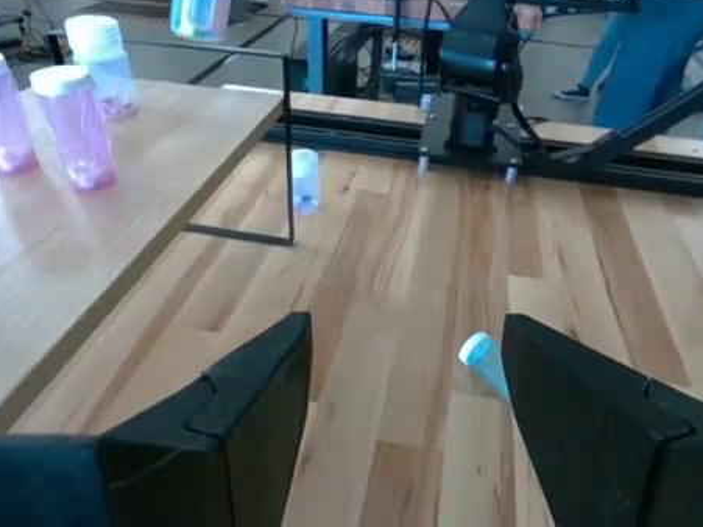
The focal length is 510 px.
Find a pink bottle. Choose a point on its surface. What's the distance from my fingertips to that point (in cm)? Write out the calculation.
Where the fingertips would meet: pixel (418, 338), depth ~ 11.0 cm
Pink bottle: pixel (61, 83), depth ~ 24.1 cm
Forward = object depth - fingertip depth = 24.1 - 11.0 = 13.1 cm
Right of the fingertips ~ -16.0 cm
Down from the fingertips ~ -10.0 cm
Straight-line distance = sqrt(forward**2 + right**2 + down**2) = sqrt(13.1**2 + (-16.0)**2 + (-10.0)**2) = 23.0 cm
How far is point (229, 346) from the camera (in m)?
0.379
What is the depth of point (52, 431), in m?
0.317
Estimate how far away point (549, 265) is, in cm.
47.4
